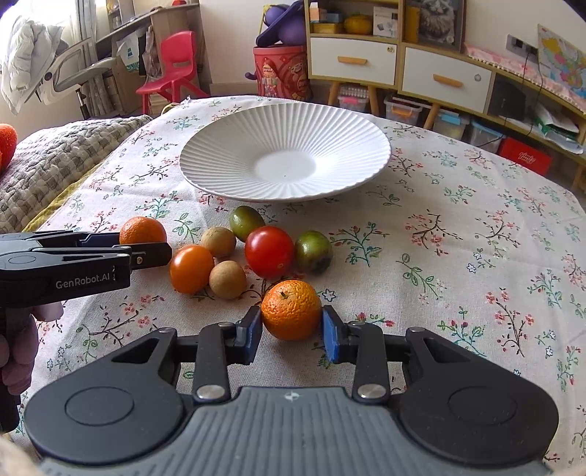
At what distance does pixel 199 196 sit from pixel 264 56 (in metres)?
1.116

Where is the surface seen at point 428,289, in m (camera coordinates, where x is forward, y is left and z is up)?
(0.182, -0.102, -0.030)

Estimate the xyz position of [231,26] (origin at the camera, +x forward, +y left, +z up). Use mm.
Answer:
(1155, 346, 1289)

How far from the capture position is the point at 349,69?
932mm

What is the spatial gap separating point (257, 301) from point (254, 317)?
0.063m

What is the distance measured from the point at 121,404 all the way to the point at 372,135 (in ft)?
0.974

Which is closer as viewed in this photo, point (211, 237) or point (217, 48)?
point (211, 237)

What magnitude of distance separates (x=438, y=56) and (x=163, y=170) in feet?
3.431

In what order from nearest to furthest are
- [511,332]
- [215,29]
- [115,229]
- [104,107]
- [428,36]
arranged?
[511,332] → [115,229] → [428,36] → [215,29] → [104,107]

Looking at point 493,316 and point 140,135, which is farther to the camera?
point 140,135

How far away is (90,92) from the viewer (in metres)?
1.327

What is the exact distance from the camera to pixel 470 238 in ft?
0.699

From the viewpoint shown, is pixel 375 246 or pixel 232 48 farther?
pixel 232 48

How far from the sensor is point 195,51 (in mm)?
1059

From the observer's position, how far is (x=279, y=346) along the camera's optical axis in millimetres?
159

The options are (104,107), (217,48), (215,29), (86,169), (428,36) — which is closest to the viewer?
(86,169)

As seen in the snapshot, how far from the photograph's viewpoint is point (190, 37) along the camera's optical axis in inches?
38.99

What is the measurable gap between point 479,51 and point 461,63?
0.161 metres

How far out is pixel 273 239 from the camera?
7.14 inches

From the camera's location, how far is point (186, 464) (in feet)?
0.109

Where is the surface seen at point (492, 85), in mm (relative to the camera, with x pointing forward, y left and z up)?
(692, -783, 637)

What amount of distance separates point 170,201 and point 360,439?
27.4 cm

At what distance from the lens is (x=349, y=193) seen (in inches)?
10.01
